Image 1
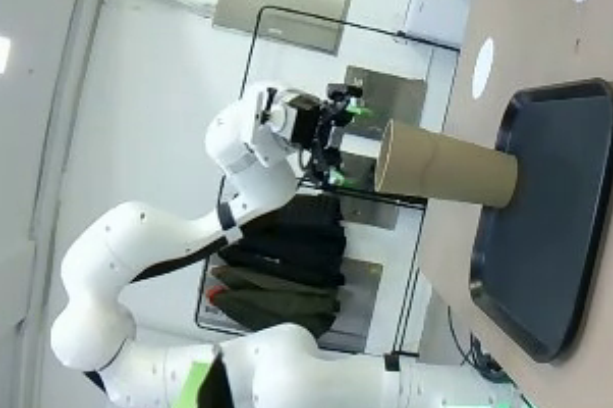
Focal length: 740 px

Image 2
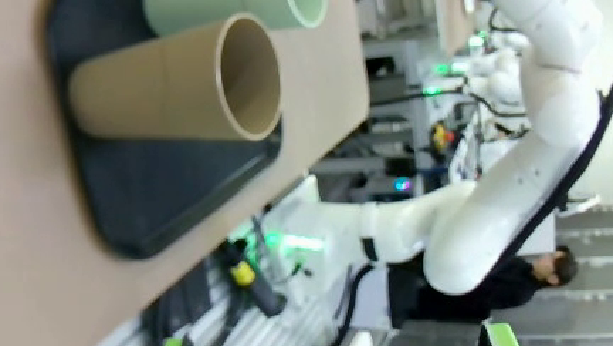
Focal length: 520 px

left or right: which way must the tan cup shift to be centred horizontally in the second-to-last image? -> Left
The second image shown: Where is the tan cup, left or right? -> Left
